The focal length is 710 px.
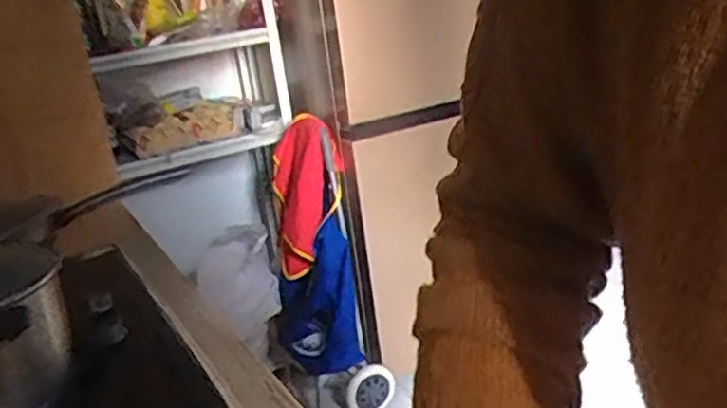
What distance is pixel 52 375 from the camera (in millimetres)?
713

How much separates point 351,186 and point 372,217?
10.4cm

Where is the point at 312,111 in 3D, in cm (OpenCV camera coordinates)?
(-12.2, -22.2, 170.0)

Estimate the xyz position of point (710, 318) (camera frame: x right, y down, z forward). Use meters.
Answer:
(0.103, 0.034, 0.210)

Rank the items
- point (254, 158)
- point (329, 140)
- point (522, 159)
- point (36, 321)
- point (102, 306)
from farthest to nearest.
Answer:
point (254, 158)
point (329, 140)
point (102, 306)
point (36, 321)
point (522, 159)

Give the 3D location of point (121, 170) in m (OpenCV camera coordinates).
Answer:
(-0.562, -0.078, 1.653)

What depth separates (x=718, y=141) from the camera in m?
0.203

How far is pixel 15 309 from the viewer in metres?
0.638

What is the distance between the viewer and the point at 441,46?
179.7 cm

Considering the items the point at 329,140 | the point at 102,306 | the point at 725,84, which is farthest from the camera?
the point at 329,140

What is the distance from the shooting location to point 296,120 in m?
1.729

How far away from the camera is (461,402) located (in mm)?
297

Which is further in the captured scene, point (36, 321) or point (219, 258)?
point (219, 258)

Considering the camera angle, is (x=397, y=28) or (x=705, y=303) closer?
(x=705, y=303)

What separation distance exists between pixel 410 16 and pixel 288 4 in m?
0.297

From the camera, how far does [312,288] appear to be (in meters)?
1.737

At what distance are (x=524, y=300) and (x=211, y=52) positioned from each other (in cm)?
152.5

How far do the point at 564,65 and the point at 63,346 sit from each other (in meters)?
0.621

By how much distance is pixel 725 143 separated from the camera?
202 mm

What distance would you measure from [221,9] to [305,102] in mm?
296

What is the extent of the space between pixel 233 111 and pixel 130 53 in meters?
0.296

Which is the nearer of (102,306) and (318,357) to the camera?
(102,306)

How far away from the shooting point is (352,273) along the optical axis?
1736mm
